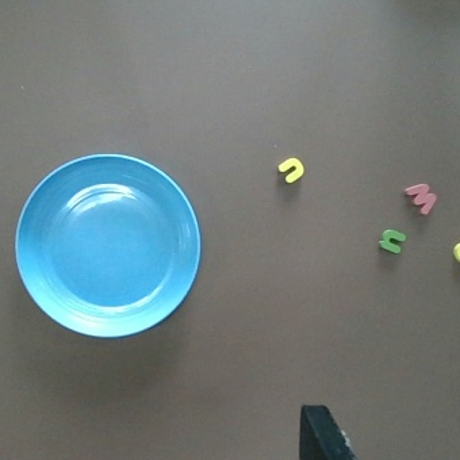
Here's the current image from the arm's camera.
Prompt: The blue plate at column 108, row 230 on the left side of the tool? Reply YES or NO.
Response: YES

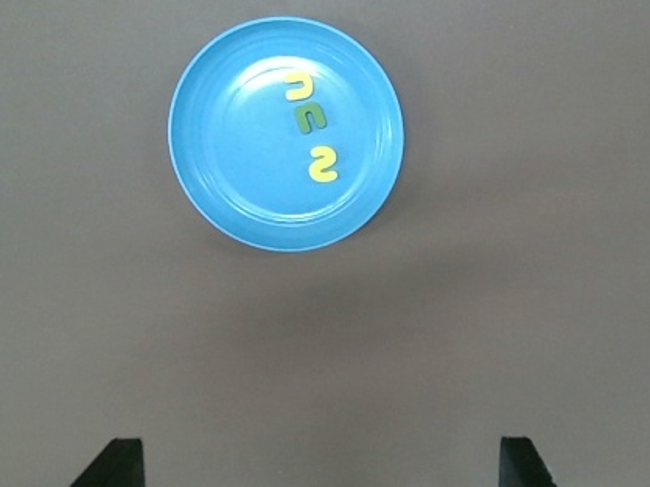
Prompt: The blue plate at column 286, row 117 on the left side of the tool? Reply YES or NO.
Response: YES

